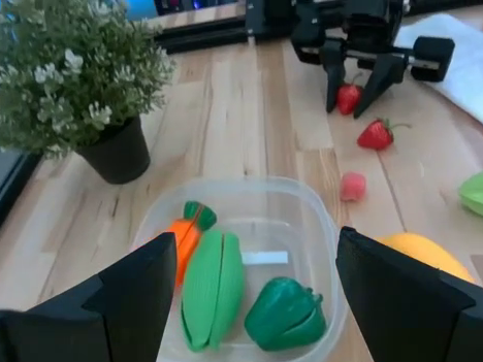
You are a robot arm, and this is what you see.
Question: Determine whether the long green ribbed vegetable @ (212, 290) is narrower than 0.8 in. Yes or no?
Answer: no

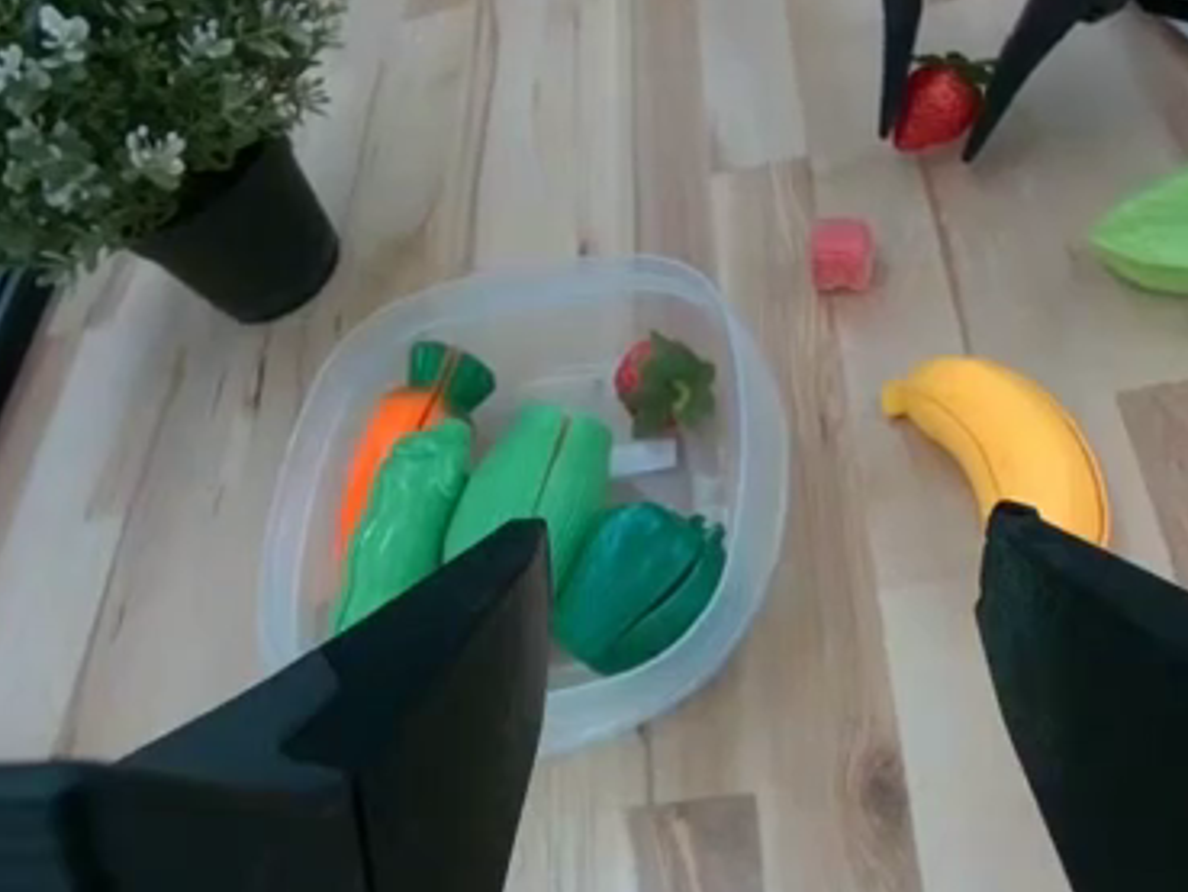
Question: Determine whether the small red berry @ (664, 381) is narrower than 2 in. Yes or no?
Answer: yes

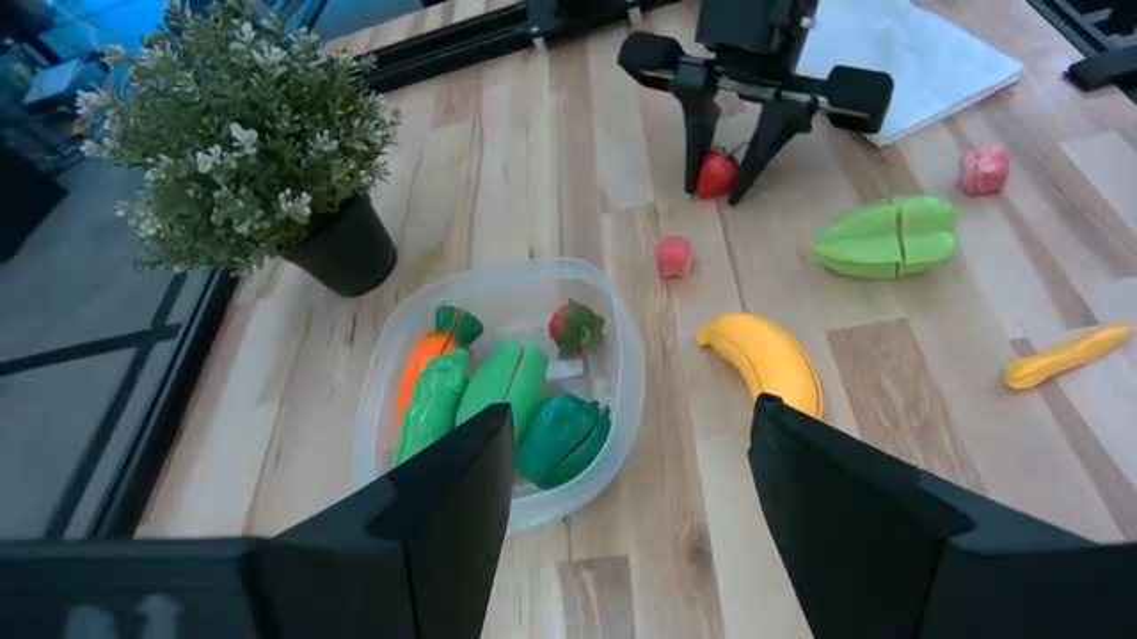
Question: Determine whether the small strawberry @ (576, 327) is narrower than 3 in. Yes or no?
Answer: yes

